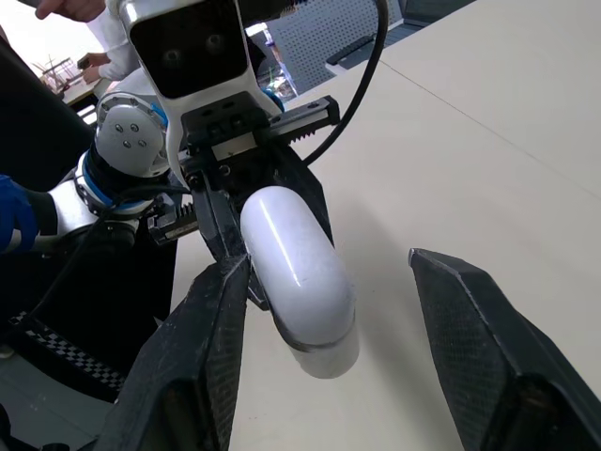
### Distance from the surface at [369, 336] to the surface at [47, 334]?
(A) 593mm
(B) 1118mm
(A) 593mm

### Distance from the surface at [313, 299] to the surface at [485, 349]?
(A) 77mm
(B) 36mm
(B) 36mm

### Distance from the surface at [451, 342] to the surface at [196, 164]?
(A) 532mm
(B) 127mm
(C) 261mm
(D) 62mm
(B) 127mm

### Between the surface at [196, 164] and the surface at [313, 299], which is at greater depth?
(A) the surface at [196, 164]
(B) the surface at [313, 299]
(A) the surface at [196, 164]

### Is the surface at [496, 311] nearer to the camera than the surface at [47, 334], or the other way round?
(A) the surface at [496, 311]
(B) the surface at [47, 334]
(A) the surface at [496, 311]

